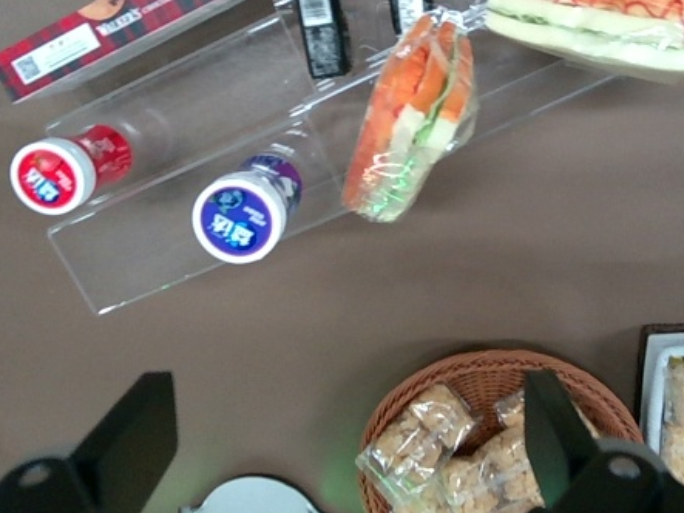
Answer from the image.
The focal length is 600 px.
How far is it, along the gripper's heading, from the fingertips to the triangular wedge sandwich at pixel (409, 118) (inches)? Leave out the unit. 7.2
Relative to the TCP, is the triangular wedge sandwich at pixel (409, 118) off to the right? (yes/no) yes
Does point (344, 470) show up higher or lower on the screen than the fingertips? lower
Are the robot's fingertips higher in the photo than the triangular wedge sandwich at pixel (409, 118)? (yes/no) no
